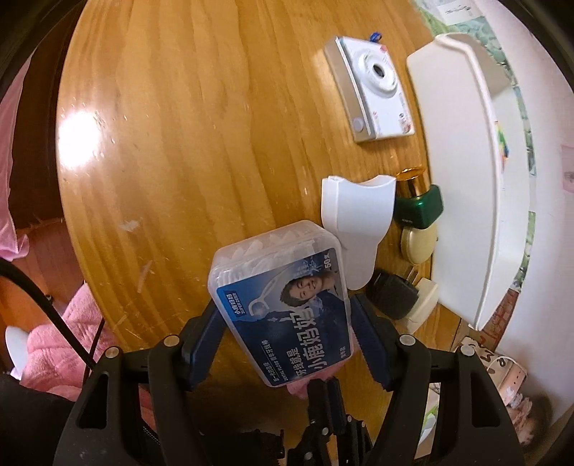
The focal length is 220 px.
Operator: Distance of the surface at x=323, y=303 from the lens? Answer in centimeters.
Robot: 9.4 cm
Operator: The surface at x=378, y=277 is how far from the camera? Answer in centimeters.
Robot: 17.6 cm
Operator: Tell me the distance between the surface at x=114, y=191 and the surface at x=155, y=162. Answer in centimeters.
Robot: 3.3 cm
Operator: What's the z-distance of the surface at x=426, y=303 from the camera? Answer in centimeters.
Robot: 19.5 cm
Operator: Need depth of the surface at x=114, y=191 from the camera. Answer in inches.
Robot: 4.0 in
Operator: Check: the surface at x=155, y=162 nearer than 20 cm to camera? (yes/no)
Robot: Yes
